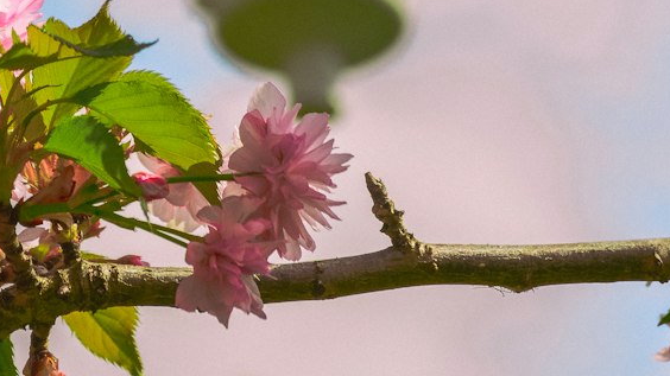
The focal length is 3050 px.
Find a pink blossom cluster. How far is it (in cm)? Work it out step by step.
Pixel: (258, 205)
Opposite edges: (197, 312), (309, 114)
Span in pixels = sqrt((309 - 197)**2 + (312 - 114)**2) = 227 px
True span ~ 6.3 cm
Distance = focal length * true span / span in pixels = 3050 * 6.3 / 227 = 84.6 cm
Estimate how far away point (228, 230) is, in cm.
82.6
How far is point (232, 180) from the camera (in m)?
0.84
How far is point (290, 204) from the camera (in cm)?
84.6
